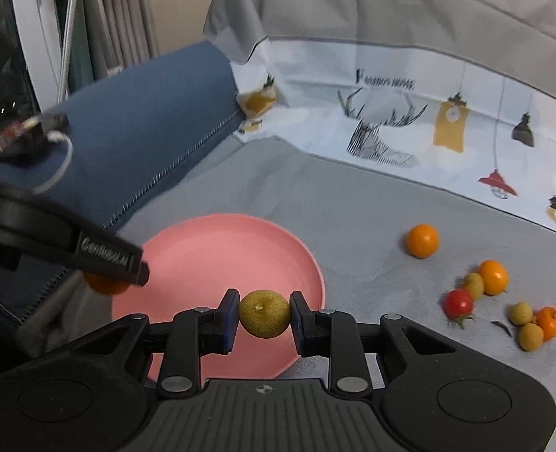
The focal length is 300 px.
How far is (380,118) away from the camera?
511 millimetres

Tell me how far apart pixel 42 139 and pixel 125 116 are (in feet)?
0.412

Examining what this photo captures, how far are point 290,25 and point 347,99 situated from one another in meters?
0.191

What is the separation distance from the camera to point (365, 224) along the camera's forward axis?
0.361 metres

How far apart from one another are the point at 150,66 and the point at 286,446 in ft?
1.741

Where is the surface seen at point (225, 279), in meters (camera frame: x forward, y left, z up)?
(0.298, 0.054, -0.054)

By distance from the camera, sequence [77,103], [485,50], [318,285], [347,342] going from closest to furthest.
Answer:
[347,342] → [318,285] → [77,103] → [485,50]

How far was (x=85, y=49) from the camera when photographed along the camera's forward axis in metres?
0.584

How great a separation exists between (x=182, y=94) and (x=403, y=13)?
423 mm

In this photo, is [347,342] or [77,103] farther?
[77,103]

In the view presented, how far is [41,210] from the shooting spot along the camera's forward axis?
2.97 inches

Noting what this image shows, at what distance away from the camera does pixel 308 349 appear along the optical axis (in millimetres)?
94

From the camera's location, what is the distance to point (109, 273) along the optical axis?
0.111 metres

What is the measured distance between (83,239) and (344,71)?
1.859 feet

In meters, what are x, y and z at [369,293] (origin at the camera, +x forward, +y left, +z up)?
(0.287, -0.093, -0.068)

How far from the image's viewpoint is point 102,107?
0.312 metres

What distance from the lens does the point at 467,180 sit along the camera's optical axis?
419mm

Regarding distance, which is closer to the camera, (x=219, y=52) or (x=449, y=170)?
(x=449, y=170)

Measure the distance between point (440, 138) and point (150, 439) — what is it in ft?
1.937

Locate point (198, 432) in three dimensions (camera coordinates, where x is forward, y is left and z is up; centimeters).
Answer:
(4.2, 1.4, -3.6)

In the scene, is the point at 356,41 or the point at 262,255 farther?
the point at 356,41

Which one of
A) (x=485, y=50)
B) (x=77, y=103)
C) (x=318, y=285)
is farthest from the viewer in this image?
(x=485, y=50)

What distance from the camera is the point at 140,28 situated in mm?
750
